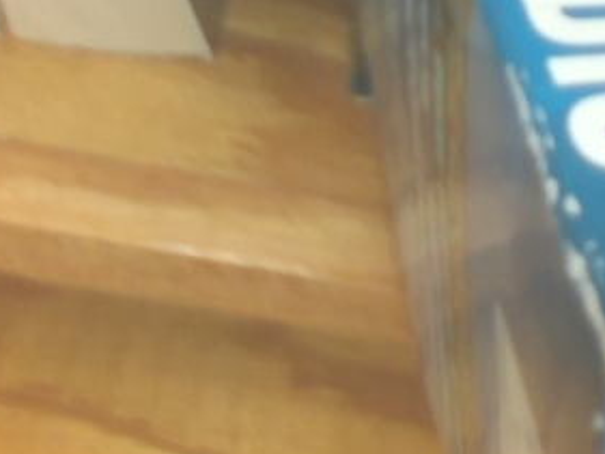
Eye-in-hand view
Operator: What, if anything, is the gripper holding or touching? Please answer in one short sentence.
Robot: No gripper can be clearly identified in the picture, so it cannot be determined whether it is holding or touching anything.
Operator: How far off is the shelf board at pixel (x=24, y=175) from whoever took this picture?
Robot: Approximately 10.2 inches
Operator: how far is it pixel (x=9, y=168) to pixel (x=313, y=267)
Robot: Approximately 2.5 inches
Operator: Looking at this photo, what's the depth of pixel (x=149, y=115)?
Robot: Approximately 10.6 inches
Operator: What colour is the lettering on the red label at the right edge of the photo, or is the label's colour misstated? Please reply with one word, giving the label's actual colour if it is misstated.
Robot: Blue.
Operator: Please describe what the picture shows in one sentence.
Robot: The picture is a blurry close-up of a light brown wooden surface with a raised edge, beside clear plastic and a blue area with white lettering on the right, with part of a pale object at the top left.
